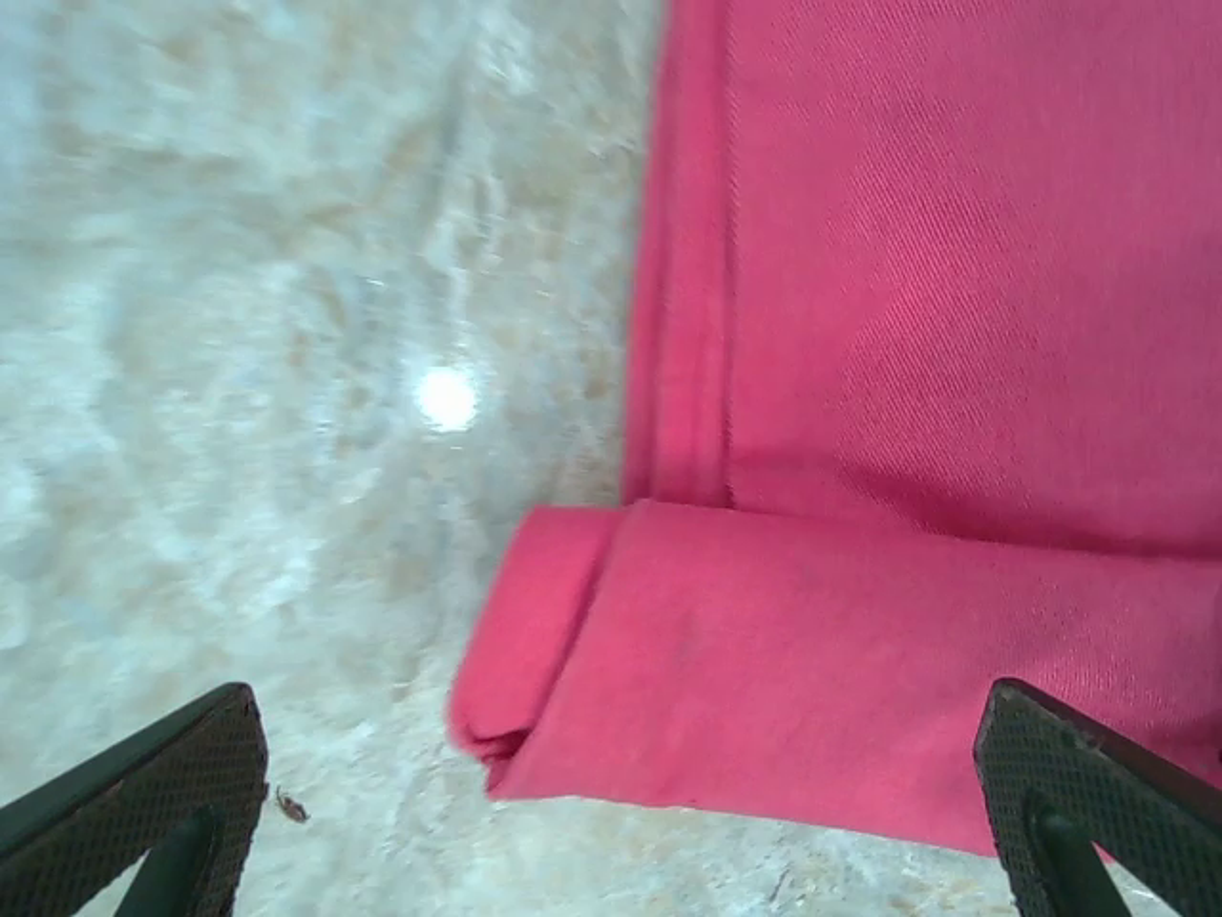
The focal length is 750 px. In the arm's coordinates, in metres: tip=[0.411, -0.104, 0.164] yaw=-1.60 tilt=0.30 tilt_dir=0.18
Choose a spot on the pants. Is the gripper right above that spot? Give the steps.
Pants: at (917, 344)
Going straight down, the gripper lands at: (644, 522)
Error right in the image ≈ 0.075 m
Error up in the image ≈ 0.045 m
Image right, in the arm's axes = (cos(yaw), sin(yaw)) = (cos(-1.60), sin(-1.60)) = (-0.029, -1.000)
Image up, in the arm's axes = (-sin(yaw), cos(yaw)) = (1.000, -0.029)
Move = error right × image right + error up × image up = 0.075 × (-0.029, -1.000) + 0.045 × (1.000, -0.029) = (0.043, -0.076) m
New position = tip + move = (0.411, -0.104) + (0.043, -0.076) = (0.454, -0.180) m
Length of the move = √(0.043² + (-0.076)²) = 0.087 m
Lined up (within 0.02 m)? 0.087 ≥ 0.02, so no
